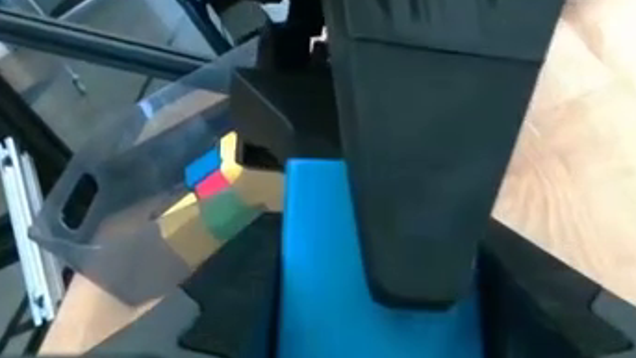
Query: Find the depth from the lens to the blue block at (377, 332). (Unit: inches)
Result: 3
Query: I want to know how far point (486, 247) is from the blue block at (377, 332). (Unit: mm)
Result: 20
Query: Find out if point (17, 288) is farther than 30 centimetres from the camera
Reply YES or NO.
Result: YES.
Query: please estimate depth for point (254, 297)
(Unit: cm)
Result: 7
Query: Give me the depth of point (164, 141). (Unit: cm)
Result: 48
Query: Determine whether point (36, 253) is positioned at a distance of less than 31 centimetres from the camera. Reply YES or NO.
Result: NO.
